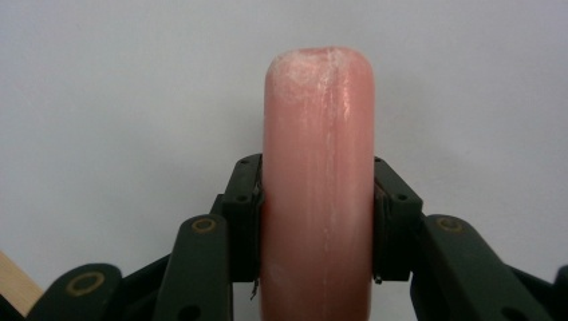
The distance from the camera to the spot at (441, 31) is 14.7 centimeters.
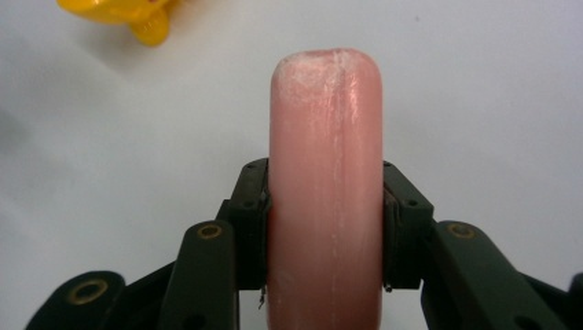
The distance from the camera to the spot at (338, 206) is 7.2 centimeters.
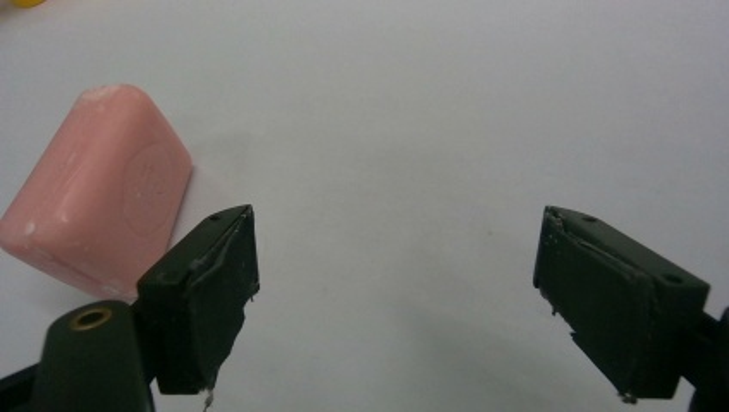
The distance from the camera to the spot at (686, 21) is 22.3 centimeters.
